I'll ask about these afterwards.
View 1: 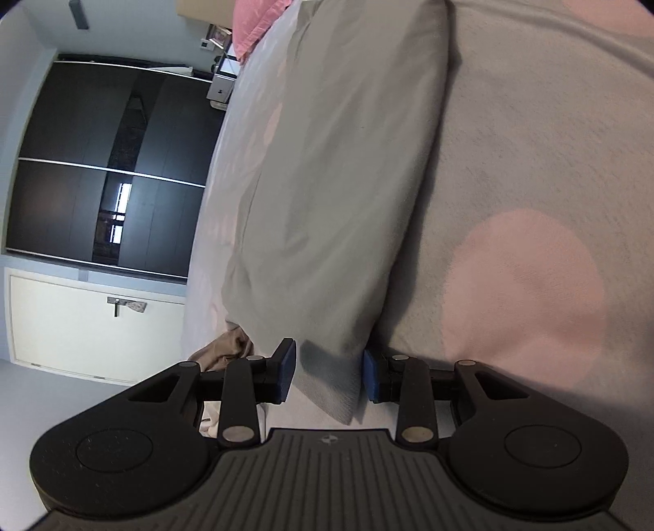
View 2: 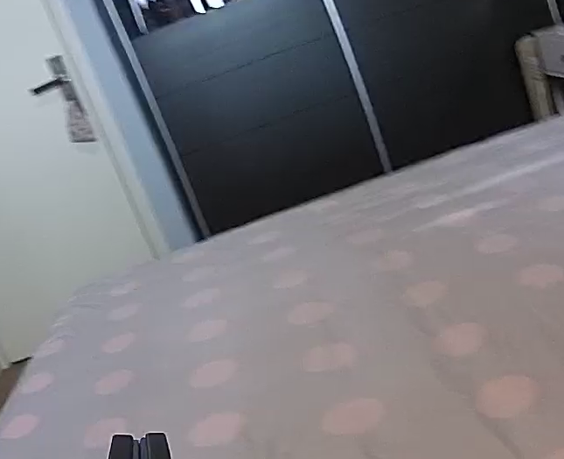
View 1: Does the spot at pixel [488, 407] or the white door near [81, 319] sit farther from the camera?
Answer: white door near [81, 319]
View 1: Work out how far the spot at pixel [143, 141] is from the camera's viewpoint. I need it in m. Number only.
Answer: 1.965
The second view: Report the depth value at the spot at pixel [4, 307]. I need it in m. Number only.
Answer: 2.593
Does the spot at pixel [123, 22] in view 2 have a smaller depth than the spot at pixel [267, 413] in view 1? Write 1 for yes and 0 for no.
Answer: 0
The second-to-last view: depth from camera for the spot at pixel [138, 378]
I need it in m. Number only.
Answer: 2.243
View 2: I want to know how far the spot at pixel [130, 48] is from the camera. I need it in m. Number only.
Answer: 2.391
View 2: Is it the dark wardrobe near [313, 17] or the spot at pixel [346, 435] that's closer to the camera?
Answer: spot at pixel [346, 435]
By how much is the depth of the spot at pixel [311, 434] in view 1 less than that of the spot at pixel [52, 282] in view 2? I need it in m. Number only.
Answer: 2.511
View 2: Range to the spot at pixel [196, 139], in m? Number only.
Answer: 2.517
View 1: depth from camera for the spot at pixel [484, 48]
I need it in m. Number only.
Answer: 0.102
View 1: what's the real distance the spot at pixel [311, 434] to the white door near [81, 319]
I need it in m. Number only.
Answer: 2.805
